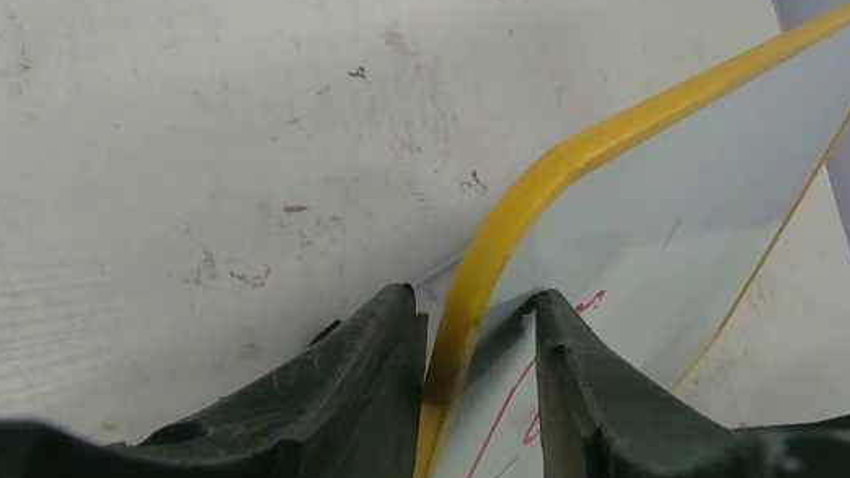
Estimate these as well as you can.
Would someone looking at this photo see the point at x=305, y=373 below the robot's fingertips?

Yes

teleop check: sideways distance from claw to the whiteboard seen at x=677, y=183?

Right 0.052 m

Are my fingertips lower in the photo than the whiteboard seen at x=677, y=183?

Yes

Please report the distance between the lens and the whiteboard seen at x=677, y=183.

About 0.186 m

